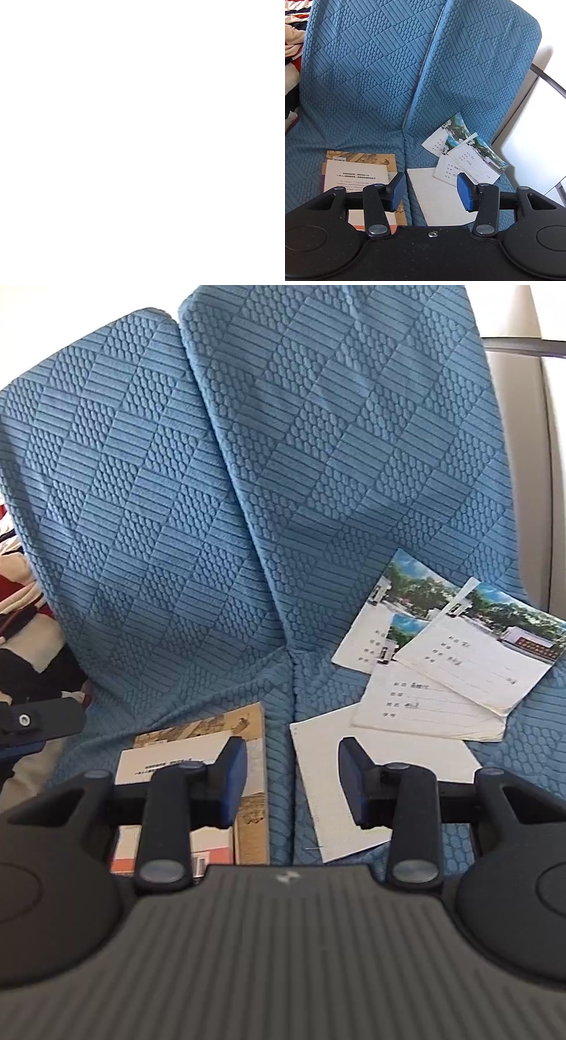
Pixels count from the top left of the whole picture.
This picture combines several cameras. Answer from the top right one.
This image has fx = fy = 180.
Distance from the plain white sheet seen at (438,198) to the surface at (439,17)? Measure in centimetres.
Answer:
Around 46.6 centimetres.
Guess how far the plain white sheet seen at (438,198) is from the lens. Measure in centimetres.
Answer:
Around 44.2 centimetres.
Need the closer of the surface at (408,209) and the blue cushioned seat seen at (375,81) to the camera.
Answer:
The surface at (408,209).
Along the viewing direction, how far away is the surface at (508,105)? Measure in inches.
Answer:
Around 23.6 inches.
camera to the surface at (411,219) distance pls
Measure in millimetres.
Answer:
Around 375 millimetres.
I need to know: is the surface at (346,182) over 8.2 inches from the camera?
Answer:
Yes.
